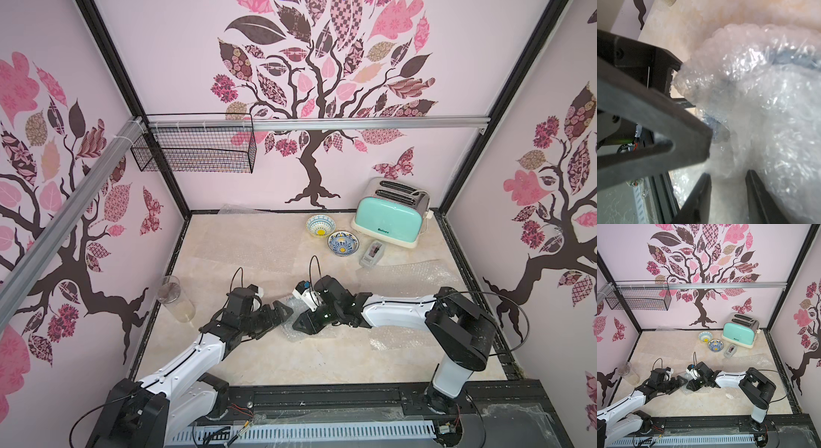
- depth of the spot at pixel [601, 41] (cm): 9.5
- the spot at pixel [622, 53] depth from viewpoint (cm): 10.2
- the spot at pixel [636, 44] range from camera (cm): 11.1
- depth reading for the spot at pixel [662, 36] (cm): 33.5
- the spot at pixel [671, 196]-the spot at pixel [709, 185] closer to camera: spot at pixel [709, 185]
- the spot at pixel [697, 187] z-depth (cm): 7.9
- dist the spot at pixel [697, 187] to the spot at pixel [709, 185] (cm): 1.4
